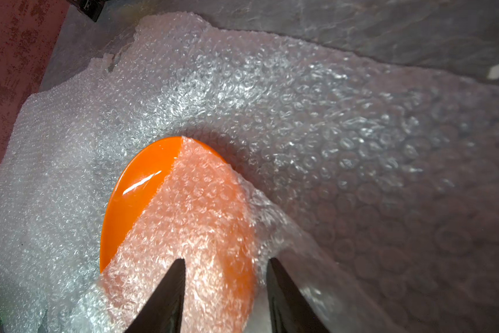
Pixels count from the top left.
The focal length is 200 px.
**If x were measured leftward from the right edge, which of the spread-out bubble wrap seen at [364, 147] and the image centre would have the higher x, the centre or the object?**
The centre

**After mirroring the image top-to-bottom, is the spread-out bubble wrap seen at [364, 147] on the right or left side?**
Right

